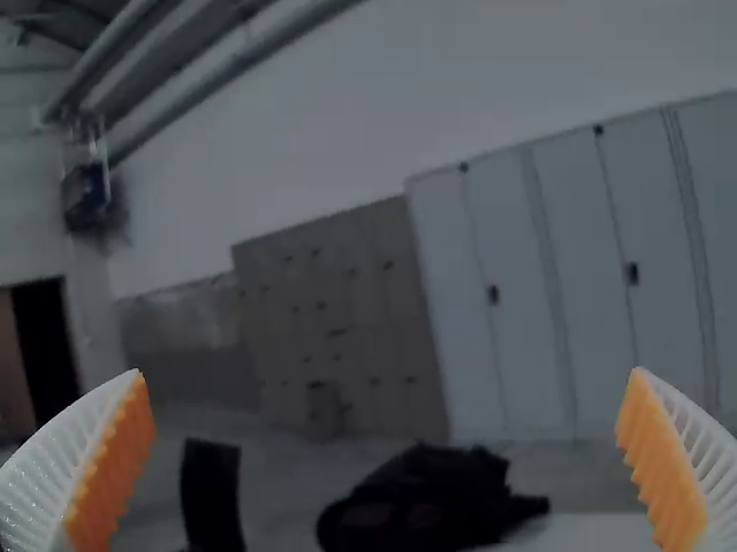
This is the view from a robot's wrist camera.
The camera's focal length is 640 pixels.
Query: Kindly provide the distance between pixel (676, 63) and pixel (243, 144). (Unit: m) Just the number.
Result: 3.93
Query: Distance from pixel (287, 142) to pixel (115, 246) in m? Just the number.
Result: 3.42
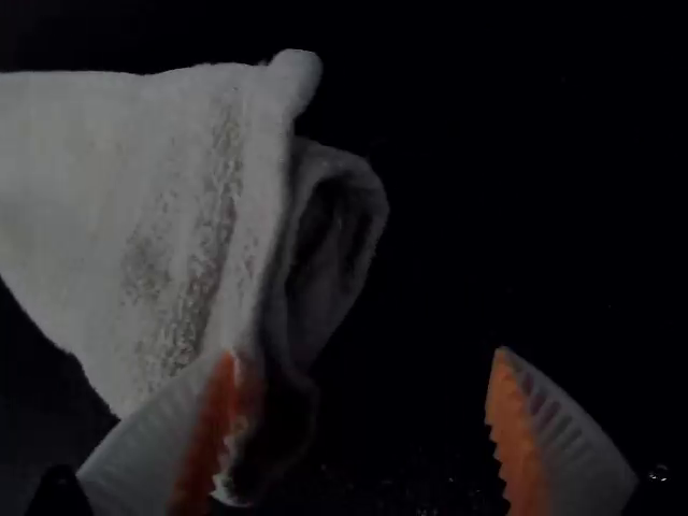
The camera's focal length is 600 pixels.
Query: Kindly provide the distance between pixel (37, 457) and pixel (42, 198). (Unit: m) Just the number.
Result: 0.17
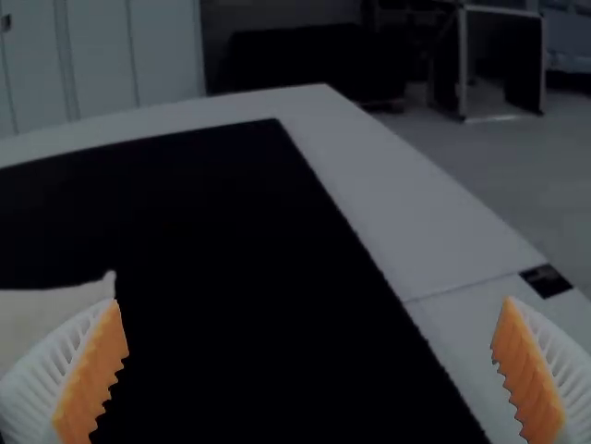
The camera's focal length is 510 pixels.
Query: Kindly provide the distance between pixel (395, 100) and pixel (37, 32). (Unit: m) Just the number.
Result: 2.61
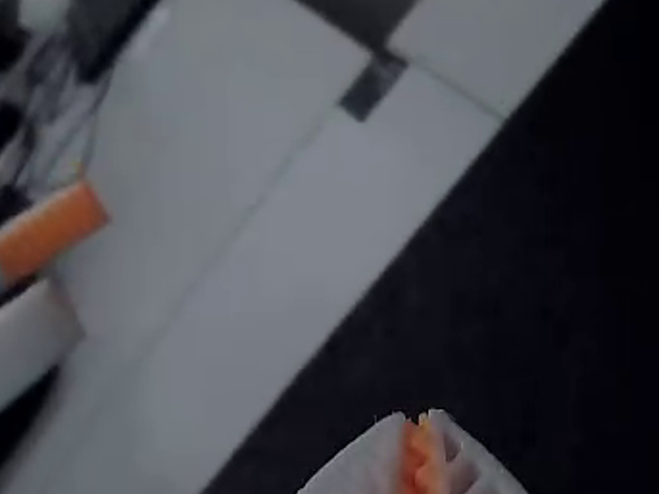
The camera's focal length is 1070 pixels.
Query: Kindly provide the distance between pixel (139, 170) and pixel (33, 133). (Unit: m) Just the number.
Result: 0.50
